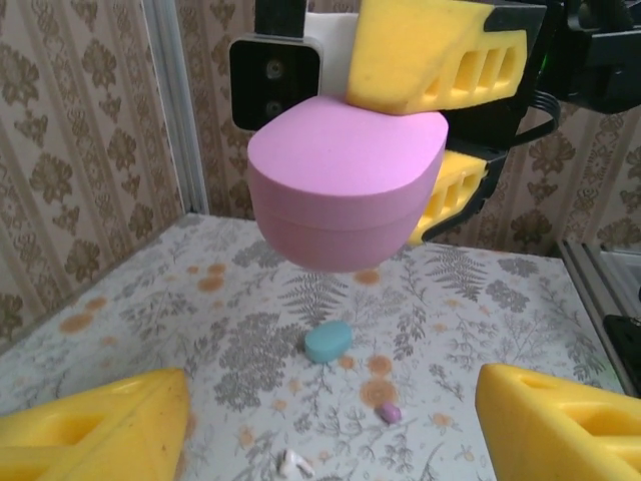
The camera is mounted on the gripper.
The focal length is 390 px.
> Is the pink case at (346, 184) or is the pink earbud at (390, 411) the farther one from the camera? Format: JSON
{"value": "pink earbud"}
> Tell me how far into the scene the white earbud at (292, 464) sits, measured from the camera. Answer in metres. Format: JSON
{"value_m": 0.343}
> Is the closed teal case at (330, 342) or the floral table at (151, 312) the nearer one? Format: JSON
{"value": "closed teal case"}
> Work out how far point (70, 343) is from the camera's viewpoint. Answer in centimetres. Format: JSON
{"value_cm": 48.5}
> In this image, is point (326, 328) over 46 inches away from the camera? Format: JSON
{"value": false}
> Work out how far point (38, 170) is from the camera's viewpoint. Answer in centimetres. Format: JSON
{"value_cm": 52.7}
